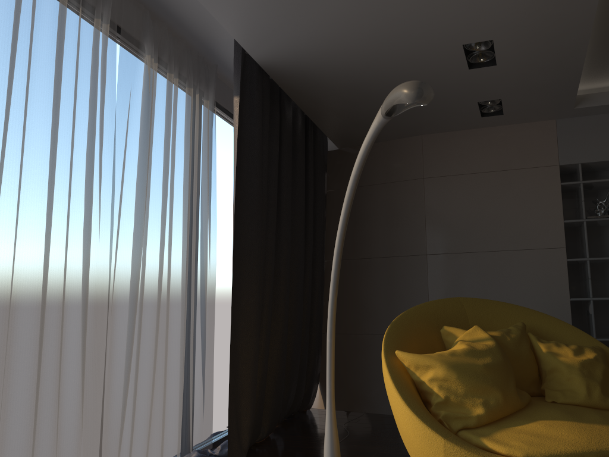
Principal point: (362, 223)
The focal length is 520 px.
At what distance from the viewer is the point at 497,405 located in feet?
7.85

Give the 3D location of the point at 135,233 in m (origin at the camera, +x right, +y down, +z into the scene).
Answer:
(-1.21, 0.05, 2.78)

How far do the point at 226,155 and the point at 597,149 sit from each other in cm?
303

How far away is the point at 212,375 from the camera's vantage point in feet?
11.7

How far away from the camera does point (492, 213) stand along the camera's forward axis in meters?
4.53

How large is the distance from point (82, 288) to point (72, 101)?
33.9 inches

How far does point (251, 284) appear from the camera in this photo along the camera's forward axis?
11.0ft

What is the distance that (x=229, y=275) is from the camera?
406 centimetres

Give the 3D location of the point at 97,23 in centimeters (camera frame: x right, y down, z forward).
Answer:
(-130, -98, 257)

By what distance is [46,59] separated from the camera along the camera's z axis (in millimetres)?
2283

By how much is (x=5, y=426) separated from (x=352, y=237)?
3.31m

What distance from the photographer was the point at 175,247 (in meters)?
3.24

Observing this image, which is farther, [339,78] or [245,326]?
[339,78]

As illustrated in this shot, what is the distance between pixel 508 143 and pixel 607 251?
1267 mm

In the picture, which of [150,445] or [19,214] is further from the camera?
[150,445]

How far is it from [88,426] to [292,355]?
6.29 feet

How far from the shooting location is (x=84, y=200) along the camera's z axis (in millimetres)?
2438

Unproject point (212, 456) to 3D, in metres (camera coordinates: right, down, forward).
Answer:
(-0.95, 1.46, 3.29)

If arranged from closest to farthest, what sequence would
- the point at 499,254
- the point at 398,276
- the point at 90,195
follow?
the point at 90,195
the point at 499,254
the point at 398,276

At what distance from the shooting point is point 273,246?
379 cm

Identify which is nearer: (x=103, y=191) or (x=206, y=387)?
(x=103, y=191)

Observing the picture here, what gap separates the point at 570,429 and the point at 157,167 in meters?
2.57

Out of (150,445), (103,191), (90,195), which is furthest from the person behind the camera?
(150,445)
